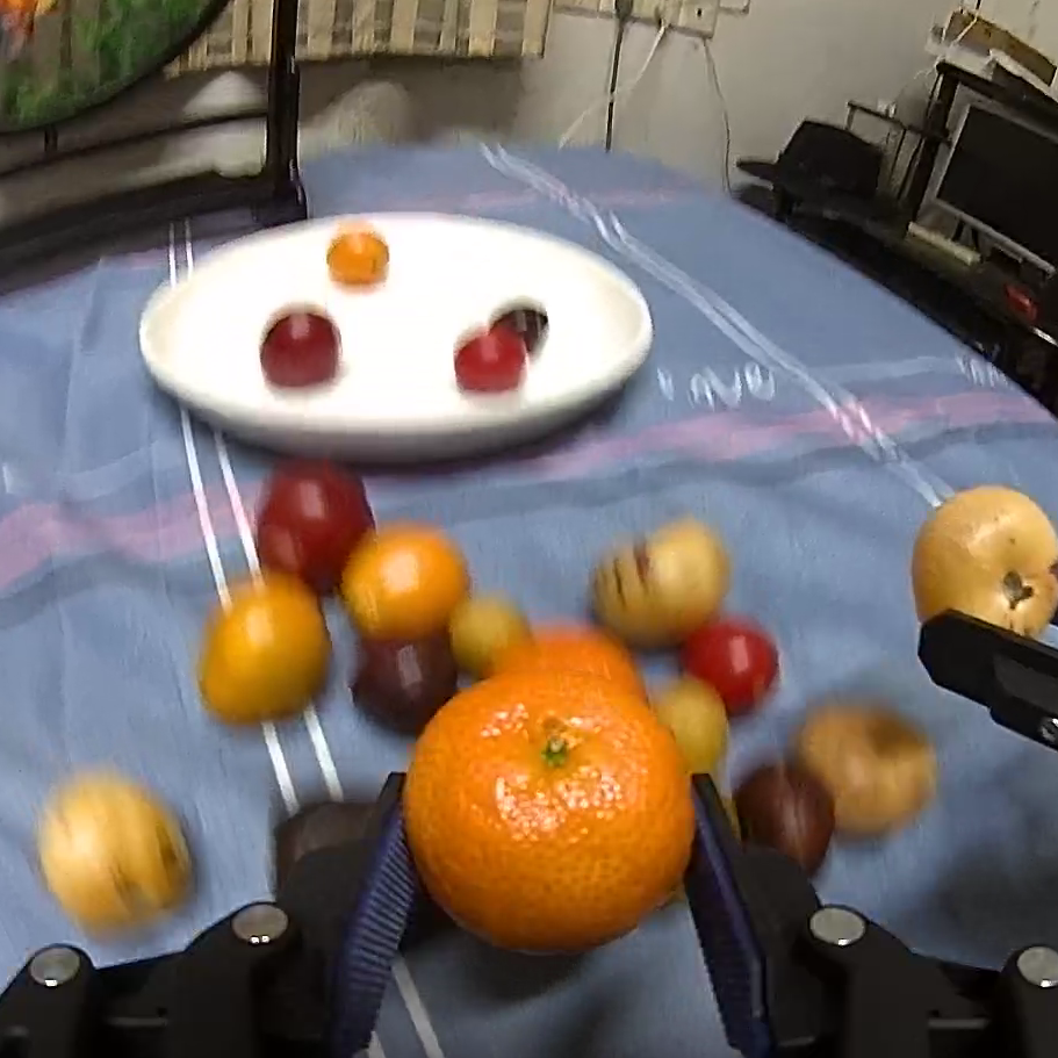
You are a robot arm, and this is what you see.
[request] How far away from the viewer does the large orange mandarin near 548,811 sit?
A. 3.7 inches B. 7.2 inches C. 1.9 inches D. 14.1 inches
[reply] A
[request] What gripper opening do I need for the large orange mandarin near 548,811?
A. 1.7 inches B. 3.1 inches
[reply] A
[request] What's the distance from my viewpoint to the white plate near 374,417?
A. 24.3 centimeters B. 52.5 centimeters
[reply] A
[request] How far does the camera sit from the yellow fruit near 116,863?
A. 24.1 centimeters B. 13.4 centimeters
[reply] B
